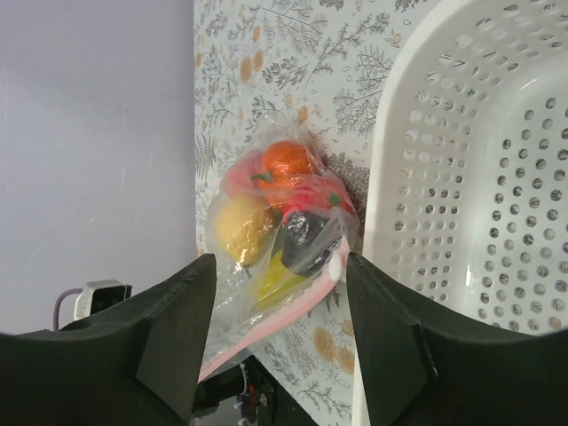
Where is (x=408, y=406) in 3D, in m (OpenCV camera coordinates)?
(0.027, 0.041, 0.075)

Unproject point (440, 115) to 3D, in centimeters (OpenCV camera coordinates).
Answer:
(9.8, -6.4, 21.8)

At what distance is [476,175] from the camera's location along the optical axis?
240 mm

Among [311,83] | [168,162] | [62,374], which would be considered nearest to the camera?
[62,374]

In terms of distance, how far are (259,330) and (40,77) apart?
653 mm

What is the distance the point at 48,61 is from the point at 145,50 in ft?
0.58

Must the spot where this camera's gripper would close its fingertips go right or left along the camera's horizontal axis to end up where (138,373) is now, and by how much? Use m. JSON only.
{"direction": "left", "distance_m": 0.028}

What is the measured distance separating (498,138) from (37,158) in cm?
73.0

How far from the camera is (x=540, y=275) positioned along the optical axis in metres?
0.22

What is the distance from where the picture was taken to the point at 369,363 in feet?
0.36

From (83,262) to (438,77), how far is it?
29.23 inches

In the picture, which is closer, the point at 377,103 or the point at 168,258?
the point at 377,103

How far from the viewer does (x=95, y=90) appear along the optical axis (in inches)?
26.39

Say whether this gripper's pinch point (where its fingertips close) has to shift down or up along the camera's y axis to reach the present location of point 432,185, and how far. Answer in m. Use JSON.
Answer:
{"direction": "up", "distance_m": 0.040}

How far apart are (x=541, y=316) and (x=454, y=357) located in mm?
214

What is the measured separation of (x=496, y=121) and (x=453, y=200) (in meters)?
0.06

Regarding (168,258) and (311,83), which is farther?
(168,258)

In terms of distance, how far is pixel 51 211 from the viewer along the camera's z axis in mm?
669

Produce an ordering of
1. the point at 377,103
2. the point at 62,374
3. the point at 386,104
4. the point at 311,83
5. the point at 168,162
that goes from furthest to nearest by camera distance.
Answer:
the point at 168,162 > the point at 311,83 > the point at 377,103 > the point at 386,104 > the point at 62,374

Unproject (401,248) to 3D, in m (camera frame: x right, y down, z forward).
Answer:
(0.078, 0.021, 0.232)

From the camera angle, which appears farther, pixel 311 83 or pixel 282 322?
pixel 311 83

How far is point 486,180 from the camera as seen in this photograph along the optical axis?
0.24 metres

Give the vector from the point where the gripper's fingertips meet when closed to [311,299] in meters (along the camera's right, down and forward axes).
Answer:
(0.020, 0.037, 0.087)

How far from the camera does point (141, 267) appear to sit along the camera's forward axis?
2.572ft

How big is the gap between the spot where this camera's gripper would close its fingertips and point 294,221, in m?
0.17

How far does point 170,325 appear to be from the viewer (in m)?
0.09

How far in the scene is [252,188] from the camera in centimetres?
40.2
